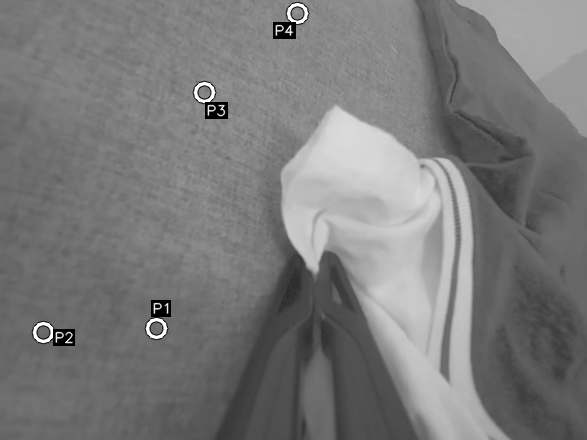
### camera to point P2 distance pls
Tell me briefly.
Around 6.1cm.

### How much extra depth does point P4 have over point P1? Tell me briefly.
By about 4.4cm.

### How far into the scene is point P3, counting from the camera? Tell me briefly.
Estimated at 8.6cm.

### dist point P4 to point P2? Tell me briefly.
Around 11.5cm.

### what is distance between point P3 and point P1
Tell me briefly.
Roughly 5.8cm.

